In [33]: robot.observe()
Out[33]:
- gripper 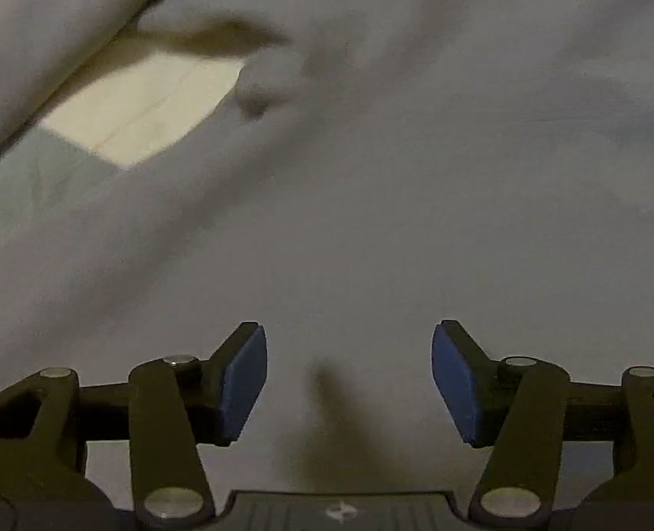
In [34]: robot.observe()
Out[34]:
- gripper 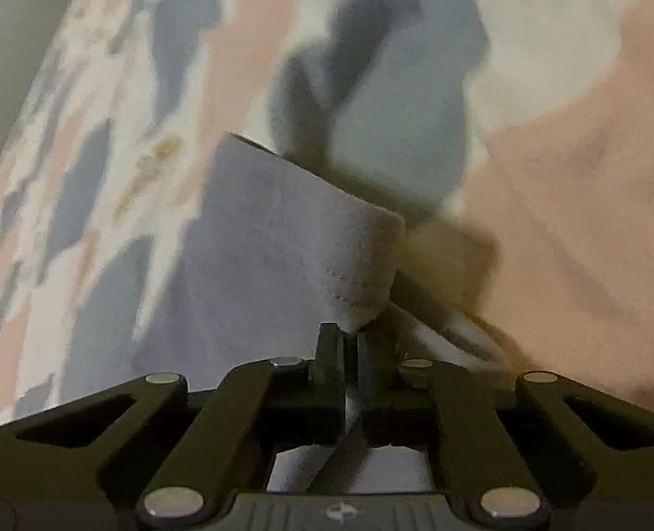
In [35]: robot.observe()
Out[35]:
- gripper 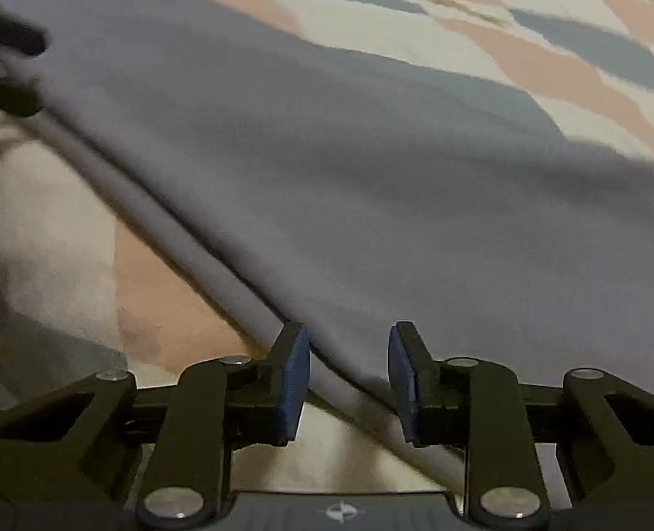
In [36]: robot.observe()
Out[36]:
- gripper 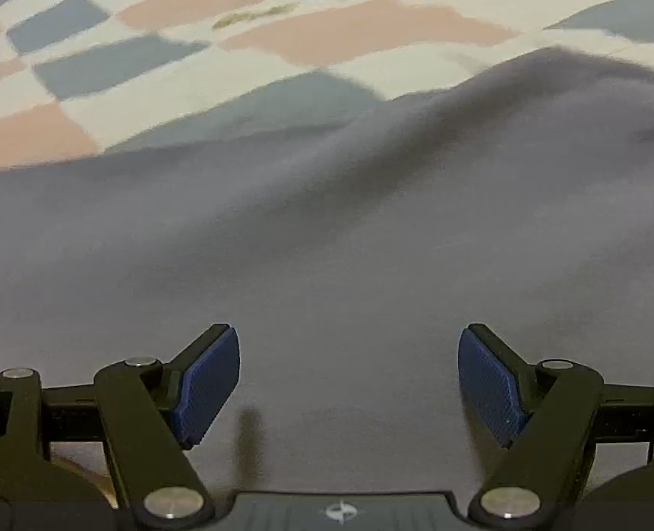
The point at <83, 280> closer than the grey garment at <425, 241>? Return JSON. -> {"result": false}
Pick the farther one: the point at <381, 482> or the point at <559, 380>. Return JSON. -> {"result": "point at <381, 482>"}
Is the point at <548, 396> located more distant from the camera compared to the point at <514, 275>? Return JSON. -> {"result": false}
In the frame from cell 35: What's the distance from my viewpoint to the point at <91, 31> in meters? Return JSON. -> {"result_m": 0.30}
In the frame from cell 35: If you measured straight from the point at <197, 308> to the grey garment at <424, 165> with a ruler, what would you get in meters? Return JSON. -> {"result_m": 0.12}
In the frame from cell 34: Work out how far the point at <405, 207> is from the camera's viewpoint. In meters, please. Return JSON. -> {"result_m": 0.19}
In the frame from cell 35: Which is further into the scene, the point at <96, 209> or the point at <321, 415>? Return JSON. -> {"result": "point at <96, 209>"}
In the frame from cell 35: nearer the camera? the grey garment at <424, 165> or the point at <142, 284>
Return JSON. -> {"result": "point at <142, 284>"}
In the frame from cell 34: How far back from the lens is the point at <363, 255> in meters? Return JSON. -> {"result_m": 0.14}
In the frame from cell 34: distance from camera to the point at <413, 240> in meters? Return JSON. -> {"result_m": 0.19}
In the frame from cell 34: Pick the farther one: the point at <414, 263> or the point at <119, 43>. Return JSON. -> {"result": "point at <119, 43>"}
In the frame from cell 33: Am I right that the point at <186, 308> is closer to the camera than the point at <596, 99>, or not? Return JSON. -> {"result": false}
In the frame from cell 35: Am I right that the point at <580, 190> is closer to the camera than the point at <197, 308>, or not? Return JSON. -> {"result": false}
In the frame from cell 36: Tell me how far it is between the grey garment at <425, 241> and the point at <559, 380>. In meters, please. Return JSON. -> {"result_m": 0.10}
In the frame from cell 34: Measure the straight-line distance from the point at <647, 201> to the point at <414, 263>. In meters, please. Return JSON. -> {"result_m": 0.08}
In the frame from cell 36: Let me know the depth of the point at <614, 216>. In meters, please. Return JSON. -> {"result_m": 0.17}
